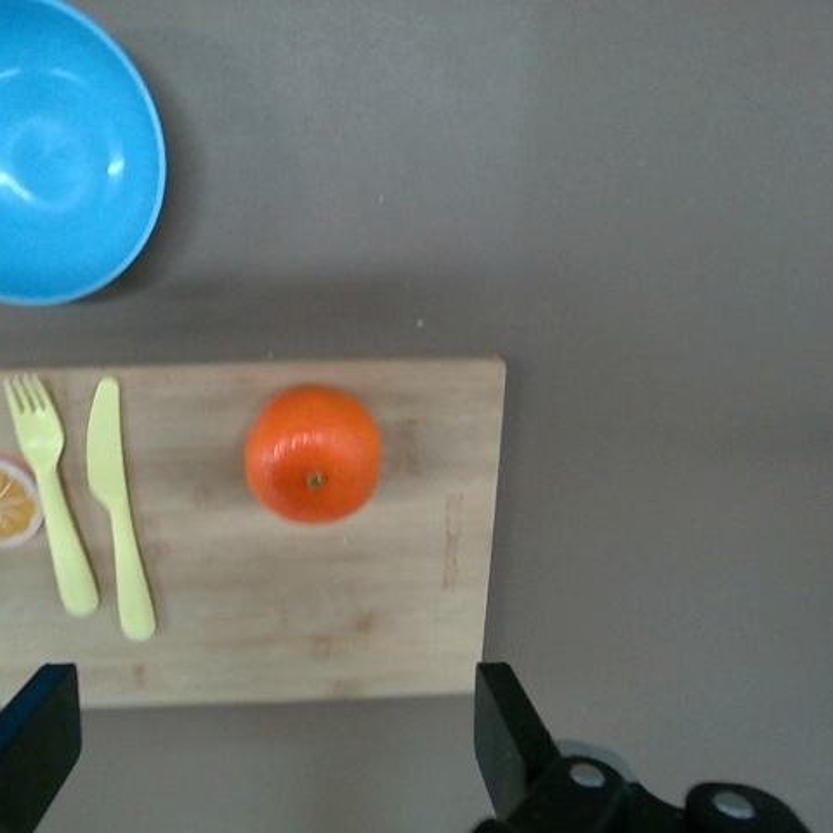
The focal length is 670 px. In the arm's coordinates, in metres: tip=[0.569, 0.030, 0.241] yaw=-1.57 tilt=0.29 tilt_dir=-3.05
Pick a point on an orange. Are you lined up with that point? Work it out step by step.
Orange: at (313, 443)
Where the gripper would land: (289, 400)
Gap right in the image ≈ 0.011 m
Gap up in the image ≈ -0.015 m
Image right, in the arm's axes = (cos(yaw), sin(yaw)) = (cos(-1.57), sin(-1.57)) = (0.001, -1.000)
Image up, in the arm's axes = (-sin(yaw), cos(yaw)) = (1.000, 0.001)
Move = gap right * image right + gap up * image up = 0.011 * (0.001, -1.000) + (-0.015) * (1.000, 0.001) = (-0.015, -0.011) m
New position = tip + move = (0.569, 0.030) + (-0.015, -0.011) = (0.554, 0.019) m
Distance to move = sqrt((-0.015)^2 + (-0.011)^2) = 0.019 m
Lined up (within 0.02 m)? 0.019 < 0.02, so yes
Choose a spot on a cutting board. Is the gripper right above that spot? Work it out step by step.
Cutting board: at (363, 606)
Where the gripper would land: (289, 400)
Gap right in the image ≈ 0.041 m
Gap up in the image ≈ -0.153 m
Image right, in the arm's axes = (cos(yaw), sin(yaw)) = (cos(-1.57), sin(-1.57)) = (0.001, -1.000)
Image up, in the arm's axes = (-sin(yaw), cos(yaw)) = (1.000, 0.001)
Move = gap right * image right + gap up * image up = 0.041 * (0.001, -1.000) + (-0.153) * (1.000, 0.001) = (-0.153, -0.041) m
New position = tip + move = (0.569, 0.030) + (-0.153, -0.041) = (0.416, -0.011) m
Distance to move = sqrt((-0.153)^2 + (-0.041)^2) = 0.158 m
Lined up (within 0.02 m)? 0.158 >= 0.02, so no
